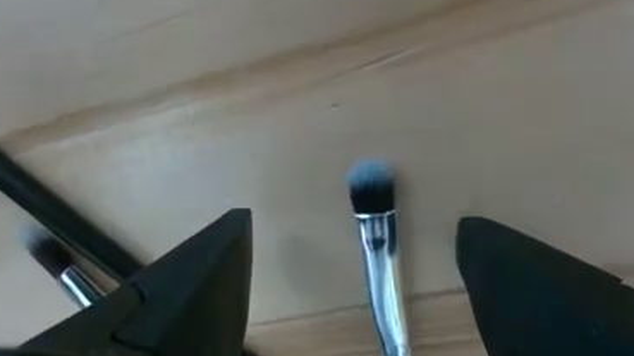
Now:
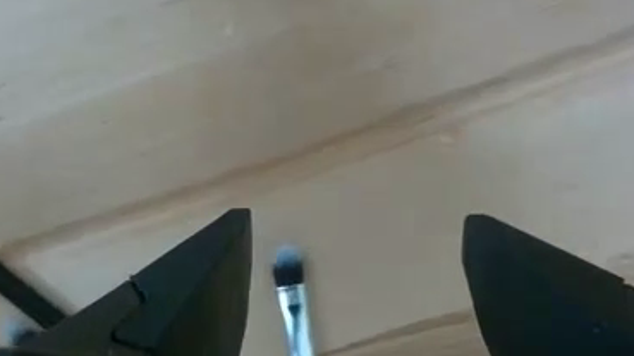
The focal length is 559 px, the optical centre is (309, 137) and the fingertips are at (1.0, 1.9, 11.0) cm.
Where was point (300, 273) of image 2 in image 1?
[390, 197]
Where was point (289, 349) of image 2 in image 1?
[370, 289]
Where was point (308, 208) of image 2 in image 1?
[403, 111]
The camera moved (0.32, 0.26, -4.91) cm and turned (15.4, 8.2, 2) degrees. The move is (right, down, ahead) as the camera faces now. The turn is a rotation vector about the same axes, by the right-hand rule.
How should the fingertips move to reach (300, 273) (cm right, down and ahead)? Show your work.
In image 1: (390, 197)
Lens distortion: small
Without the rotation = (390, 197) rotated by (-15.4, -8.2, -2) degrees = (317, 354)
Shift in y = 354 − 273 = 81 px
Pixels from centre = 354 − 137 = 217 px
Depth = (focal length × move down − pixels from centre × move ahead) / shift = (559 × 0.26 − 217 × (-4.91)) / 81 = (145.34 − (-1065.47)) / 81 = 1210.81 / 81 = 14.9 cm
Right of the camera = (x − centre x) × depth / focal length = (300 − 309) × 14.9 / 559 = -0.2 cm
Down from the camera = (y − centre y) × depth / focal length = (273 − 137) × 14.9 / 559 = 3.6 cm
Offset = (right, down, depth) − fingertips = (-0.2, 3.6, 14.9) − (1.0, 1.9, 11.0) = (-1.2, 1.7, 3.9) cm
Would the fingertips close on that exact spot? no
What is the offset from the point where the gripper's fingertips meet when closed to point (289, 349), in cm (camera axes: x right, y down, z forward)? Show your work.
In image 1: (370, 289)
Lens distortion: small
Without the rotation = (370, 289) rotated by (-15.4, -8.2, -2) degrees = (300, 465)
Shift in y = 465 − 349 = 116 px
Pixels from centre = 465 − 137 = 328 px
Depth = (focal length × move down − pixels from centre × move ahead) / shift = (559 × 0.26 − 328 × (-4.91)) / 116 = (145.34 − (-1610.48)) / 116 = 1755.82 / 116 = 15.1 cm
Right of the camera = (x − centre x) × depth / focal length = (289 − 309) × 15.1 / 559 = -0.5 cm
Down from the camera = (y − centre y) × depth / focal length = (349 − 137) × 15.1 / 559 = 5.7 cm
Offset = (right, down, depth) − fingertips = (-0.5, 5.7, 15.1) − (1.0, 1.9, 11.0) = (-1.5, 3.8, 4.1) cm
Would the fingertips close on that exact spot? no
